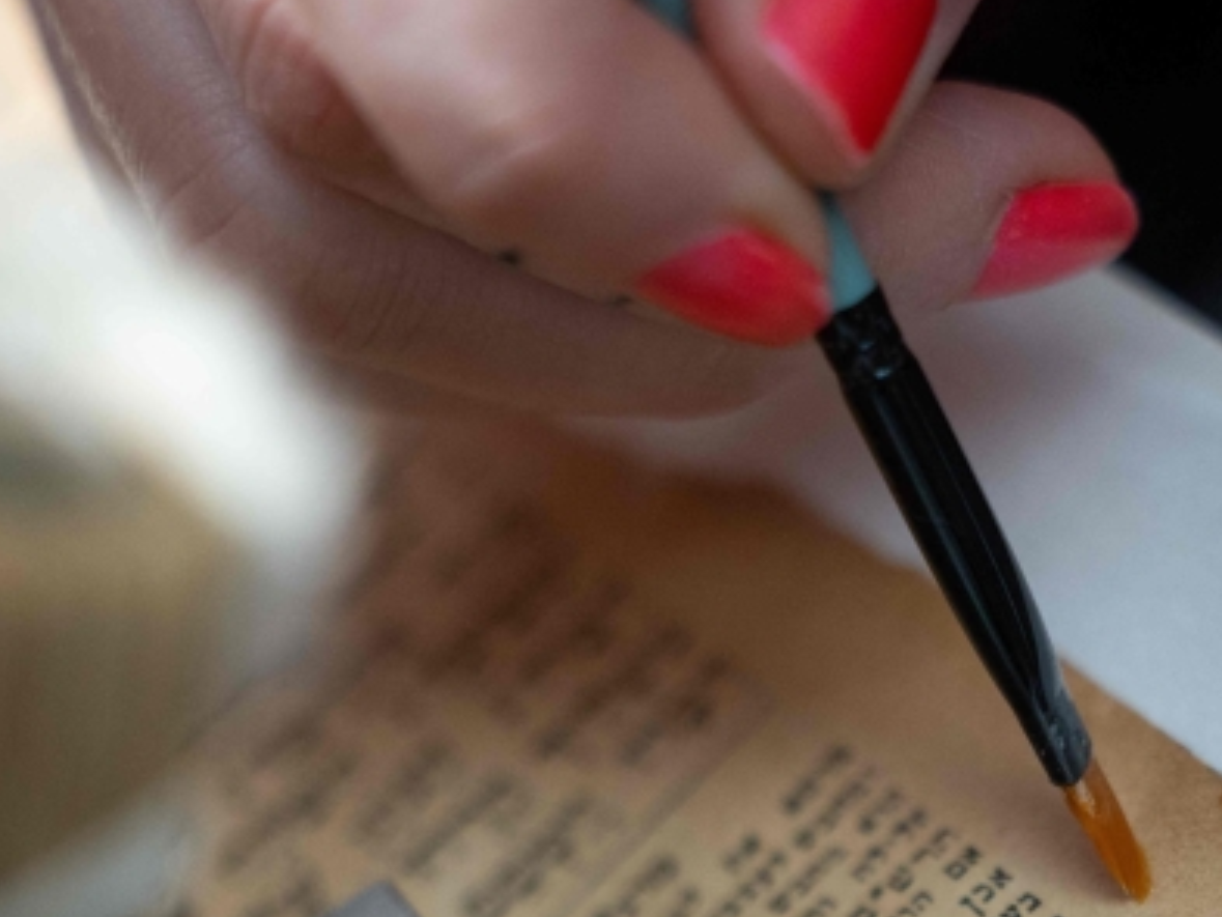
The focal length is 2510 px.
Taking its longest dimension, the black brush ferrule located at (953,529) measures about 26 millimetres.
